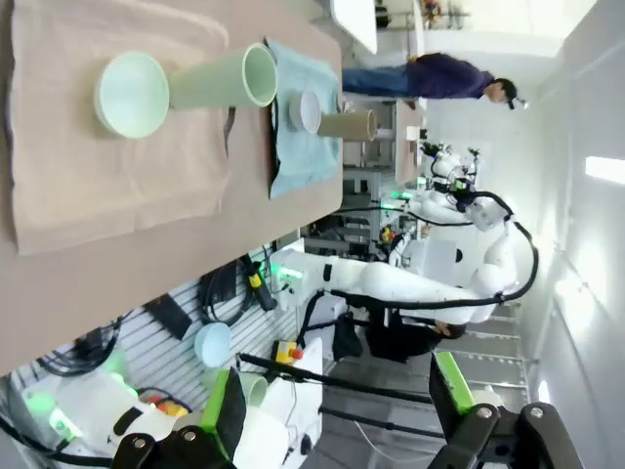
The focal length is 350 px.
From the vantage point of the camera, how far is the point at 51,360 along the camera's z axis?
47.5cm

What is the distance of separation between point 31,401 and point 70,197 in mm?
349

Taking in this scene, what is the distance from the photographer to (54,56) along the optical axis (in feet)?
1.057

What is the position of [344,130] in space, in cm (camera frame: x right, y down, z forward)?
(11.1, -32.9, 101.0)

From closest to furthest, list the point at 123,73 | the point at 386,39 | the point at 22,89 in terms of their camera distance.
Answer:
1. the point at 22,89
2. the point at 123,73
3. the point at 386,39

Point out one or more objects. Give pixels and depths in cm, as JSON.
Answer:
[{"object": "mint bowl", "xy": [132, 92], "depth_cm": 42.7}]

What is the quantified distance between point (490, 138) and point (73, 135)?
456.9cm

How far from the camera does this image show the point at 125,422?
419mm

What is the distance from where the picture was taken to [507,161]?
3964 millimetres

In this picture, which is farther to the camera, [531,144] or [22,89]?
[531,144]

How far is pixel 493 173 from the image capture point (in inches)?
160.51

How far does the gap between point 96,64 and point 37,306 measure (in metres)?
0.338

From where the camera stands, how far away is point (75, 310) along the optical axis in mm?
435

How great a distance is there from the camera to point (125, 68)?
0.408m

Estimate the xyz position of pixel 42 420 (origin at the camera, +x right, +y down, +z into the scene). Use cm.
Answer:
(-44.4, 30.0, 42.1)

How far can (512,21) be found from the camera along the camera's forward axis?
304.5 centimetres

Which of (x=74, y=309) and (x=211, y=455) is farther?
(x=74, y=309)

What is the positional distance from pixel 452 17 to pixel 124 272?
4304 mm
